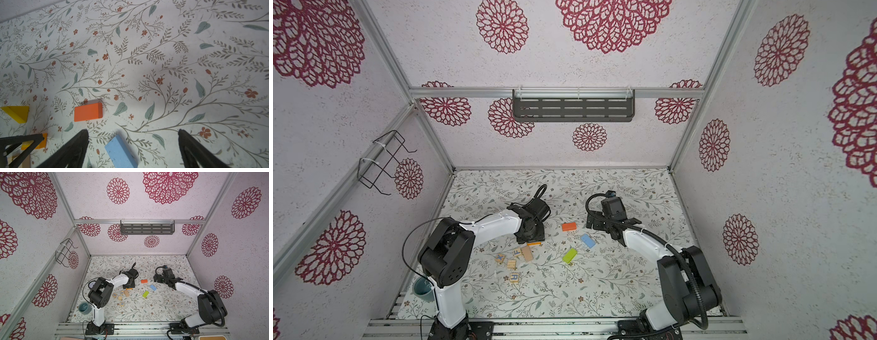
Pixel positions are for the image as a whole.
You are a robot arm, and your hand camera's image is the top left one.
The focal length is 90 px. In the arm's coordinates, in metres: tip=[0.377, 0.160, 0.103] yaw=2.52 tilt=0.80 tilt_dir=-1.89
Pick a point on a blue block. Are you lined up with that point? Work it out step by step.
Blue block: at (119, 152)
Going straight down, the gripper lands at: (146, 124)
Gap right in the picture ≈ -0.048 m
Gap up in the picture ≈ -0.043 m
Picture right, in the arm's axes = (cos(yaw), sin(yaw)) = (cos(2.52), sin(2.52)) = (-0.813, 0.582)
Picture up, in the arm's axes = (-sin(yaw), cos(yaw)) = (-0.582, -0.813)
Move = gap right × picture right + gap up × picture up = -0.048 × (-0.813, 0.582) + (-0.043) × (-0.582, -0.813) = (0.064, 0.007) m
New position = tip + move = (0.377, 0.160) + (0.064, 0.007) = (0.441, 0.167) m
Length of the move = √(0.064² + 0.007²) = 0.064 m
Lined up (within 0.02 m)? 0.064 ≥ 0.02, so no
